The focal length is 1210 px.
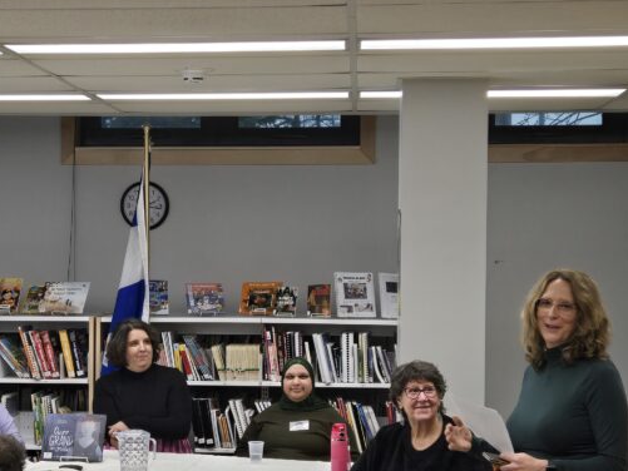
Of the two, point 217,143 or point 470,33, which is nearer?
point 470,33

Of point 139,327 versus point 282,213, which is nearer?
point 139,327

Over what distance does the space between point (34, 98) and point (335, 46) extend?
7.83 feet

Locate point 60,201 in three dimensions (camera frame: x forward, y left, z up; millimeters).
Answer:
(8172, 1726, 239)

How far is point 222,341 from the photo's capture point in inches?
310

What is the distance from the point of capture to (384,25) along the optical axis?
4.67m

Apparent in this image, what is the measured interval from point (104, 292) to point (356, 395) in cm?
185

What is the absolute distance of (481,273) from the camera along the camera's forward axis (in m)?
6.31

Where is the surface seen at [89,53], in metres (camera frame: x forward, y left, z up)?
(5.23, 0.97, 0.79)

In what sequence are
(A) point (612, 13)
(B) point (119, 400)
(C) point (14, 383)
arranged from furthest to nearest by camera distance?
(C) point (14, 383)
(B) point (119, 400)
(A) point (612, 13)

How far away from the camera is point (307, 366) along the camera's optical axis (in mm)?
6131

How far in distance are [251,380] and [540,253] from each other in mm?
2104

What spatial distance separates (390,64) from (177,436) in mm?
2127

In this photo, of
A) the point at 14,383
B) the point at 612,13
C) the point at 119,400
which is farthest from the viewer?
the point at 14,383

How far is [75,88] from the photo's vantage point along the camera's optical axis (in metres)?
6.41

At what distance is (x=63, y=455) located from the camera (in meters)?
5.42

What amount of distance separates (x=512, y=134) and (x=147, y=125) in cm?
244

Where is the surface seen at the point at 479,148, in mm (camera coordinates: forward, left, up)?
(6300, -832, 438)

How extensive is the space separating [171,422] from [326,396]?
6.17 feet

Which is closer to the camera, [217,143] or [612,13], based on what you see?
[612,13]

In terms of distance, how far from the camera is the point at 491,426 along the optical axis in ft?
14.8

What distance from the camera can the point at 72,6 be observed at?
4182 mm

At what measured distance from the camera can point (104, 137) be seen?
824 cm
